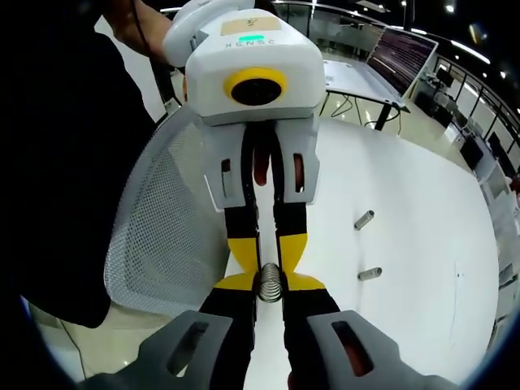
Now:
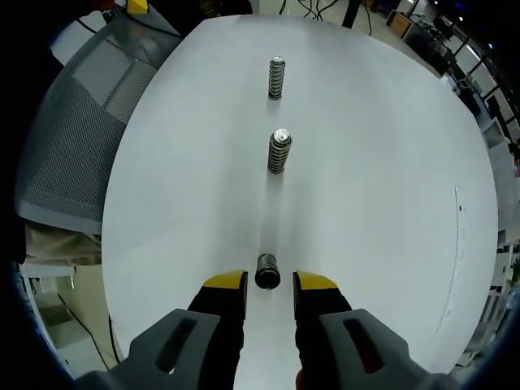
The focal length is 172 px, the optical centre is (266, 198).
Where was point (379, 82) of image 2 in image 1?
[411, 198]
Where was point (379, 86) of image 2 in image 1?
[411, 203]
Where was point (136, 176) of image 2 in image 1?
hidden
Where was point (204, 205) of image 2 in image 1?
hidden
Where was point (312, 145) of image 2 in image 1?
[377, 262]
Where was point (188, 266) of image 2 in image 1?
hidden
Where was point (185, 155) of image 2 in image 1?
[308, 270]
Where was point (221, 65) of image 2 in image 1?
[316, 189]
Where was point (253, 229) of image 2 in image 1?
hidden
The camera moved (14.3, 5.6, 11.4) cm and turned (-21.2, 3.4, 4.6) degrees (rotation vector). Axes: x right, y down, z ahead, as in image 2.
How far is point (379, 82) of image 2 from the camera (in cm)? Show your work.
In image 1: (411, 198)
Lens distortion: too large to triangulate
Estimated depth ≈ 20.2 cm
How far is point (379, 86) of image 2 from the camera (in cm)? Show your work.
In image 1: (411, 203)
Lens distortion: too large to triangulate
Estimated depth ≈ 19.9 cm
